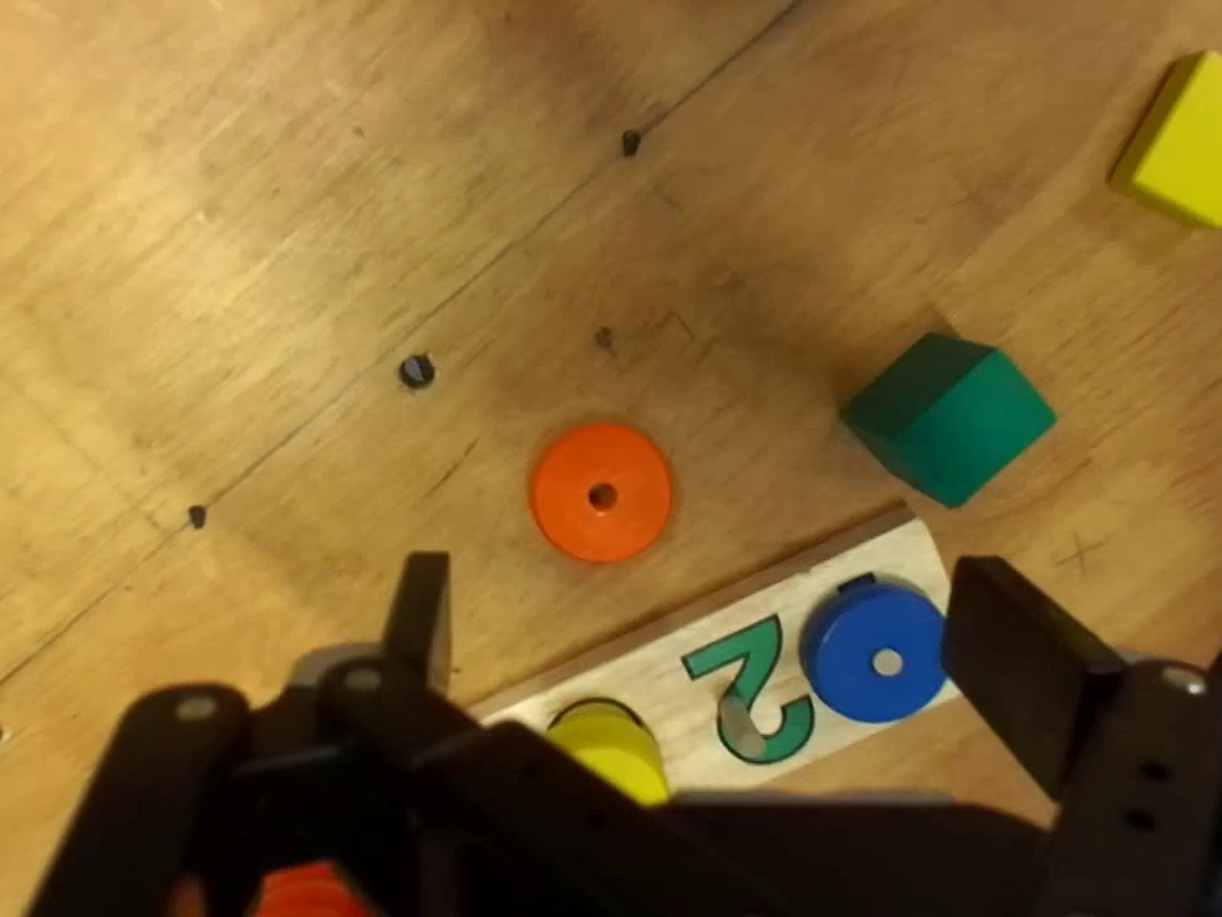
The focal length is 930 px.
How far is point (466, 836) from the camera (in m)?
0.09
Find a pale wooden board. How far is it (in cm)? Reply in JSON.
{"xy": [629, 670], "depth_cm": 25.1}
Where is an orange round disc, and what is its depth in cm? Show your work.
Location: (601, 485)
Endpoints: (531, 492), (671, 492)
Apparent size = 671 - 531 = 140 px
Physical size ~ 3.7 cm
Distance = focal length * physical size / apparent size = 930 * 3.7 / 140 = 24.6 cm
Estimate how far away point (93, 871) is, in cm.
8.3
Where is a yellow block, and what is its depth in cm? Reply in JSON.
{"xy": [1200, 148], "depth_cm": 22.1}
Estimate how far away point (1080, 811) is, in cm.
8.5
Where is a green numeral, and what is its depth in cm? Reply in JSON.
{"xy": [754, 645], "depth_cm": 24.9}
